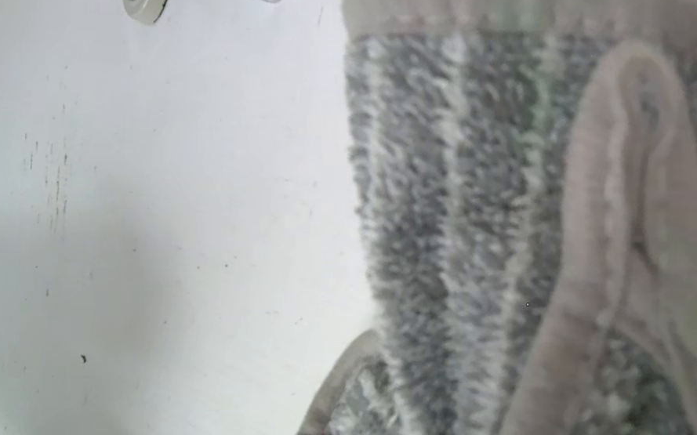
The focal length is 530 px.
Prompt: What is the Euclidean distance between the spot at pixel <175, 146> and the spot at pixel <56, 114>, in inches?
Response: 6.7in

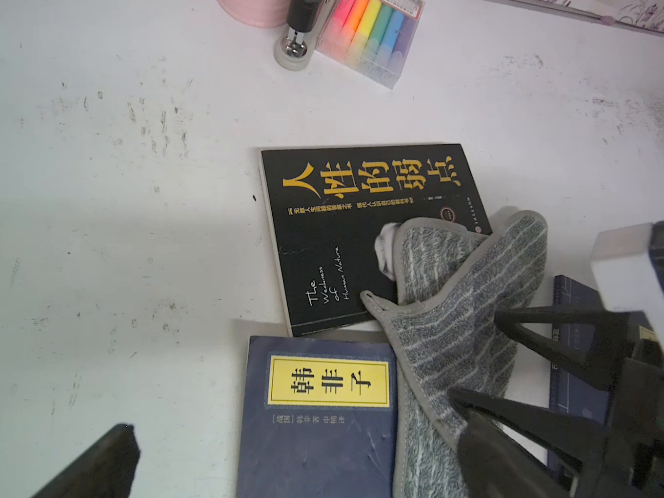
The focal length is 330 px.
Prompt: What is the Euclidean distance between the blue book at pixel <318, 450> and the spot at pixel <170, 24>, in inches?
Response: 15.5in

